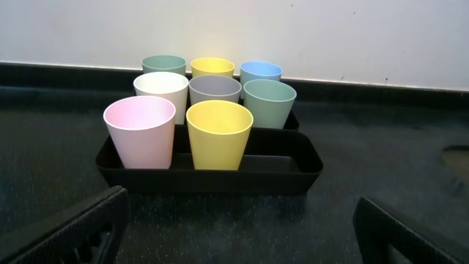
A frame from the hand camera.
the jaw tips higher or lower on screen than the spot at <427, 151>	lower
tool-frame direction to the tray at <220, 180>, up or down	down
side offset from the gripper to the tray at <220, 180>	left: 1.9 cm
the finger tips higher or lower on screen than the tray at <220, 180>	lower
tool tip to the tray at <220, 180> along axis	14.5 cm
